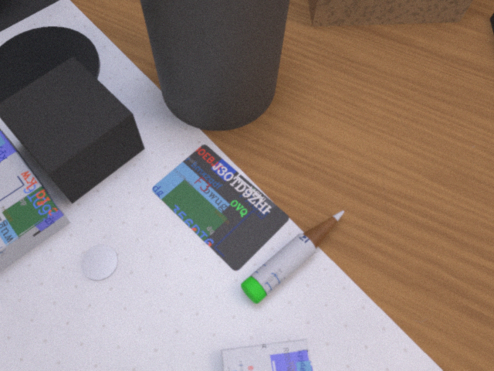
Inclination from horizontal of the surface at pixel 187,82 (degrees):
90°
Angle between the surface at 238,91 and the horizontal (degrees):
90°
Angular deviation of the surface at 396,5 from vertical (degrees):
0°
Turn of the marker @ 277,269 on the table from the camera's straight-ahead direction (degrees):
44°
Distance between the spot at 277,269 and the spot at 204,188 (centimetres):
8.0cm
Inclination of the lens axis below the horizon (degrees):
63°
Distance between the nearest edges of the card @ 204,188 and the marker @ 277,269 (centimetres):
1.0cm
